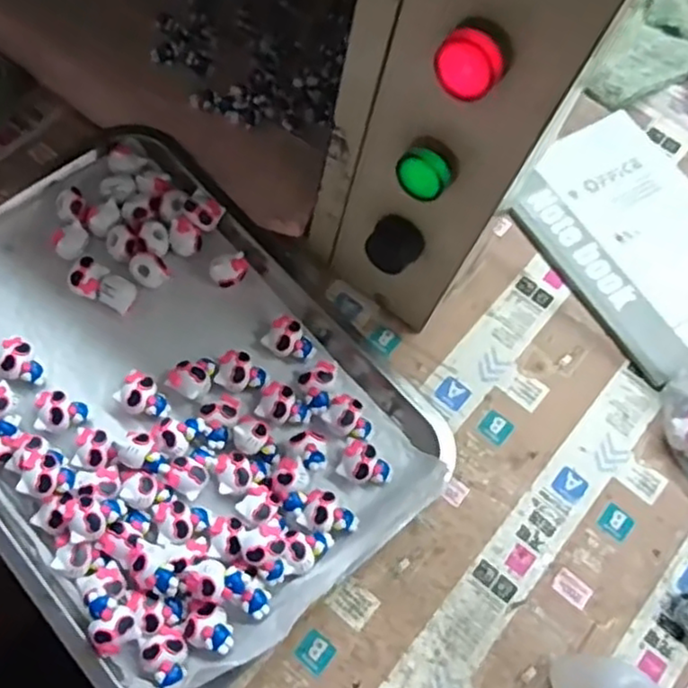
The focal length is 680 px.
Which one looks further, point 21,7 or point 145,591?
point 21,7

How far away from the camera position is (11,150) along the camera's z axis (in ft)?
1.64

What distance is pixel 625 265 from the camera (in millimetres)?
533

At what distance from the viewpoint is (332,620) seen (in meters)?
0.39

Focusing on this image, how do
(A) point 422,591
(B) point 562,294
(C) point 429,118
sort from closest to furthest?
(C) point 429,118, (A) point 422,591, (B) point 562,294

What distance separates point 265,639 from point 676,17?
0.60m

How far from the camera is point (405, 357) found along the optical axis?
1.565ft

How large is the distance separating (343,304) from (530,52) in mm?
221

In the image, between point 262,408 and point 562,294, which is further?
point 562,294

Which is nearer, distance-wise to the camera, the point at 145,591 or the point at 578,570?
the point at 145,591

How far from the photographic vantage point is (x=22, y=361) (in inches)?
15.97

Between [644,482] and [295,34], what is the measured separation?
41.5 cm

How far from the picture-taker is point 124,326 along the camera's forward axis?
440mm

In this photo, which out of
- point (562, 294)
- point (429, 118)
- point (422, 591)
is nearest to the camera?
point (429, 118)

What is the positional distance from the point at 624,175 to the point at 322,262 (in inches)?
9.77

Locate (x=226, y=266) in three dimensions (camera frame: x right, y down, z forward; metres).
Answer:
(-0.081, -0.051, 0.461)

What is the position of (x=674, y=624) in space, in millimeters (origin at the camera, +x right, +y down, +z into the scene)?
(201, 176, 433)

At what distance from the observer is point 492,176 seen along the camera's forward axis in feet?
1.15

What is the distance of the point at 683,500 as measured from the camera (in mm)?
467

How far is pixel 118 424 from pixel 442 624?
23.7 centimetres

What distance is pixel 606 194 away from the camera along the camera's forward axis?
1.831 ft

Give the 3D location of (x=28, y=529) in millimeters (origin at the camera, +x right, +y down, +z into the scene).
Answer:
(-186, 109, 369)

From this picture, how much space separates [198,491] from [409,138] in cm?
22.8
